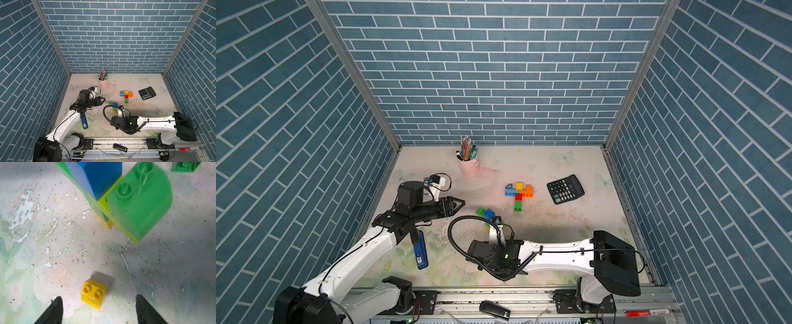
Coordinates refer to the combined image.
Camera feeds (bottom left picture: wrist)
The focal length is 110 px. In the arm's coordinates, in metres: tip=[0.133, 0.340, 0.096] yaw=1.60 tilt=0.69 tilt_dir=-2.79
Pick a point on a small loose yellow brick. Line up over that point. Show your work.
Small loose yellow brick: at (94, 293)
Going straight down, the gripper lands at: (110, 281)
Gap right in the picture ≈ -0.018 m
Gap up in the picture ≈ -0.009 m
Picture right, in the arm's axes = (cos(yaw), sin(yaw)) = (cos(1.60), sin(1.60)) = (-0.029, 1.000)
Picture up, in the arm's axes = (-sin(yaw), cos(yaw)) = (-1.000, -0.029)
Move = gap right × picture right + gap up × picture up = -0.018 × (-0.029, 1.000) + (-0.009) × (-1.000, -0.029) = (0.010, -0.018) m
New position = tip + move = (0.133, 0.340) + (0.010, -0.018) = (0.143, 0.322) m
Distance to move = √(0.010² + (-0.018)²) = 0.021 m
Already lined up (within 0.02 m)? 0.021 ≥ 0.02, so no
